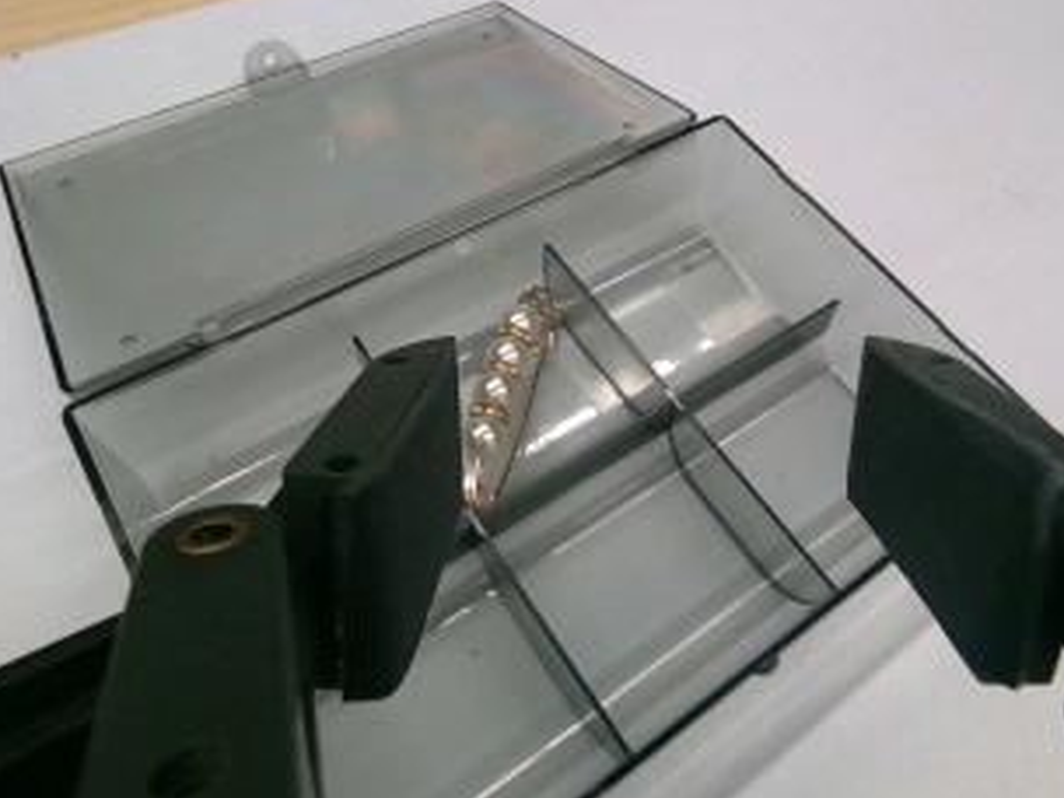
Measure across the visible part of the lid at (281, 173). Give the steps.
Actual size ≈ 19.3 cm
Edges: (37, 286), (568, 42)
Apparent size = sqrt((568 - 37)^2 + (286 - 42)^2) = 584 px
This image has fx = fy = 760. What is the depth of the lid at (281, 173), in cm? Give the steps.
Depth = focal length * actual size / apparent size = 760 * 19.3 / 584 = 25.1 cm
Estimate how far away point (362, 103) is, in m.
0.267
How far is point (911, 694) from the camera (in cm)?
18.6
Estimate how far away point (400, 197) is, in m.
0.247
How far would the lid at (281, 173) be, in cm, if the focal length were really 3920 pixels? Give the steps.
Depth = focal length * actual size / apparent size = 3920 * 19.3 / 584 = 129.5 cm
